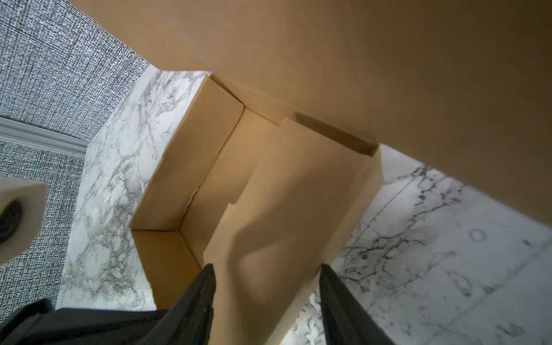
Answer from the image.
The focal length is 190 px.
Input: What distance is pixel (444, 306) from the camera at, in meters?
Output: 0.092m
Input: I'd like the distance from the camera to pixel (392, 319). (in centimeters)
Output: 10.1cm
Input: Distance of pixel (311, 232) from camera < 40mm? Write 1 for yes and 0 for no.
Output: 0
